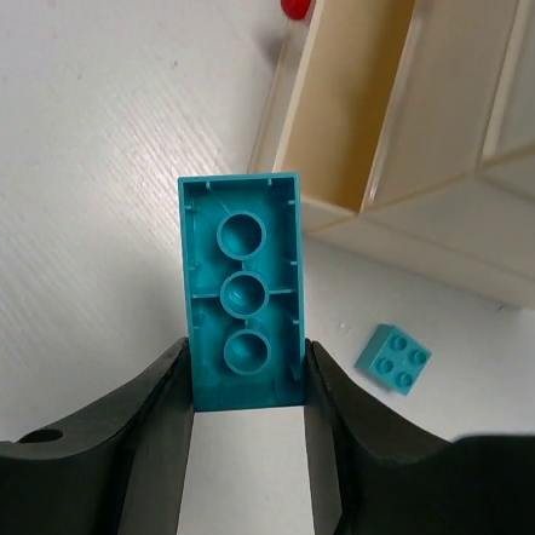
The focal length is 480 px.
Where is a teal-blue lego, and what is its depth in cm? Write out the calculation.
Position in the image: (240, 220)
Opposite edges: (238, 176), (249, 407)
Apparent size = √((249 - 238)² + (407 - 176)²) = 231 px
True size ≈ 6.3 cm
Distance = focal length · true size / apparent size = 480 · 6.3 / 231 = 13.1 cm
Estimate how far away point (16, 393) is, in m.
0.253
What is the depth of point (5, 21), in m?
0.249
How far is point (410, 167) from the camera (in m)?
0.180
